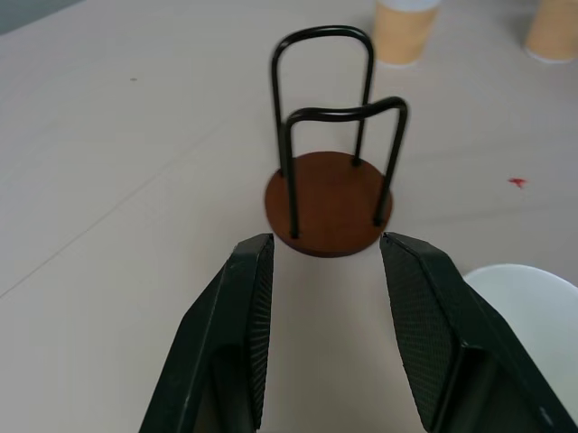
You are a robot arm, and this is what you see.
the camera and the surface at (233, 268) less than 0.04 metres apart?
no
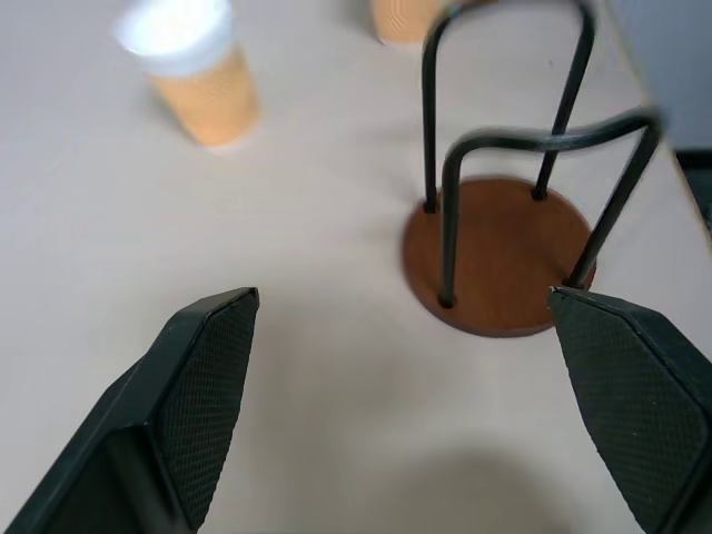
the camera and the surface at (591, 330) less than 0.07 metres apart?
no
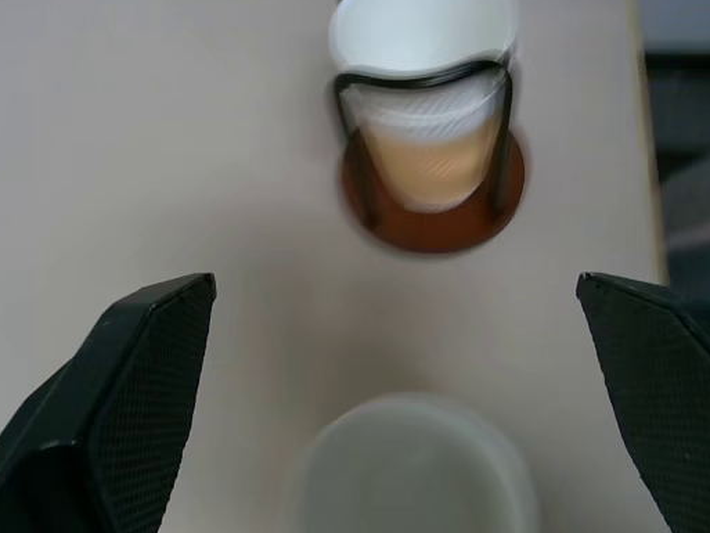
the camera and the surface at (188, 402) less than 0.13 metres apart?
yes
